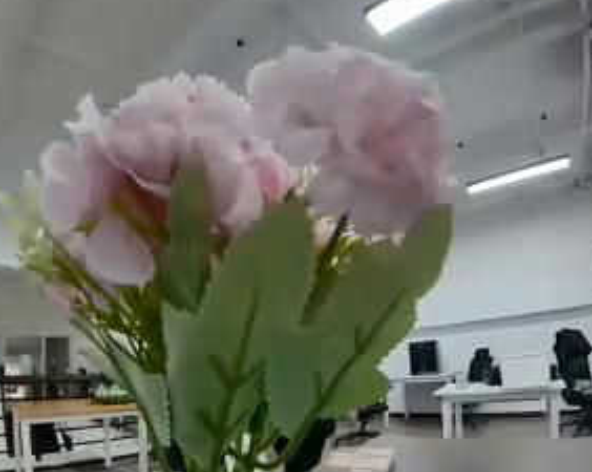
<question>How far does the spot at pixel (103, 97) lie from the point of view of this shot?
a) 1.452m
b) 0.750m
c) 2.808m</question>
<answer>c</answer>
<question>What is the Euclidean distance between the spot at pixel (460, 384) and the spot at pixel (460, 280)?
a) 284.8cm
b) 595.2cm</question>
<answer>a</answer>
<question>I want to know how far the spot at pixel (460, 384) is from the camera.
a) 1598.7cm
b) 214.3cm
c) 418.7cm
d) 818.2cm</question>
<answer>b</answer>
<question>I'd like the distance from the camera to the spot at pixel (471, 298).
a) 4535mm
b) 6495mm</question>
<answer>a</answer>
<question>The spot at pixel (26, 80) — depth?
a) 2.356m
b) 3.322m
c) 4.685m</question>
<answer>a</answer>
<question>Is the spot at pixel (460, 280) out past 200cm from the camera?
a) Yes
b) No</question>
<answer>a</answer>
